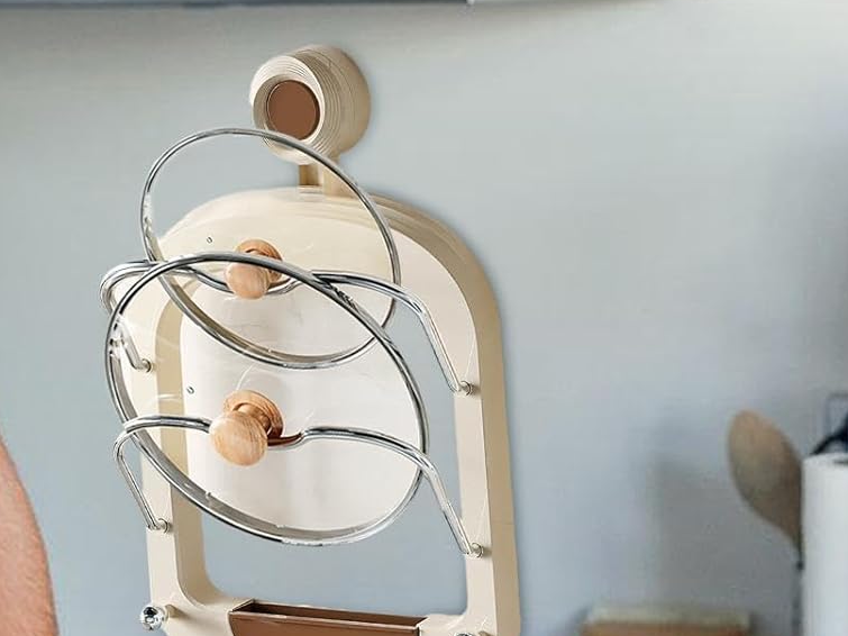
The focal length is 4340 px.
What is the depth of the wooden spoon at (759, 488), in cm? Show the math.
Edges: (739, 412), (798, 549)
True span parallel to the image plane: about 12.8 cm
Span in pixels = sqrt((798 - 739)^2 + (549 - 412)^2) = 149 px
Depth = focal length * true span / span in pixels = 4340 * 12.8 / 149 = 372.8 cm
